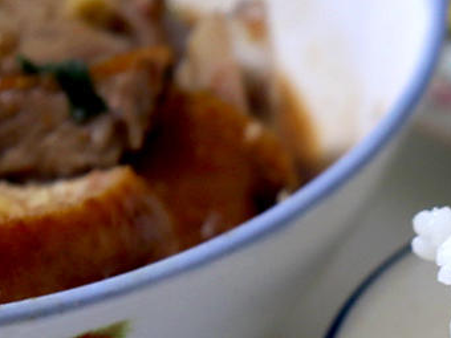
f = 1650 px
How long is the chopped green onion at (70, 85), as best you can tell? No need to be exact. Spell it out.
two centimetres
